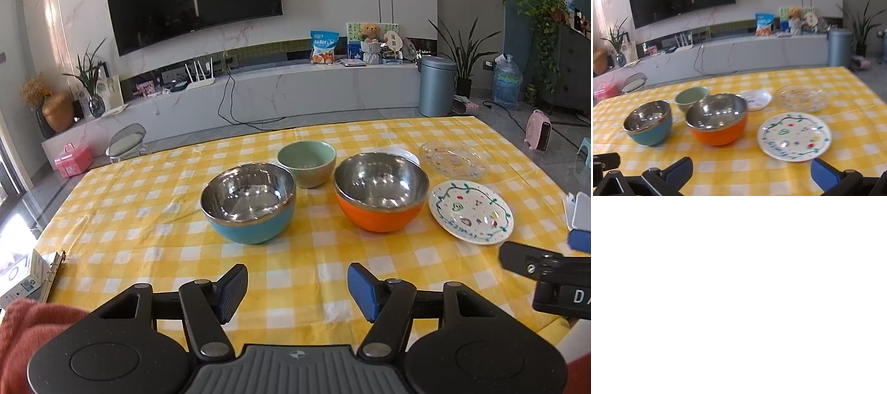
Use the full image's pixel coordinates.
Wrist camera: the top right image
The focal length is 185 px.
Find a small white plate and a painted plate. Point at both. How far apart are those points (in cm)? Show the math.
Small white plate: at (757, 99), depth ≈ 49.7 cm
Painted plate: at (794, 136), depth ≈ 35.8 cm
Offset across the image ≈ 11.0 cm
Depth offset = 49.7 − 35.8 = 13.9 cm
Total distance = √(offset across the image² + depth offset²) = √(11.0² + 13.9²) = 17.7 cm
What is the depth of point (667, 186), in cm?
7.3
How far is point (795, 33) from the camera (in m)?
1.709
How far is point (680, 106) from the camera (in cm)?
43.1
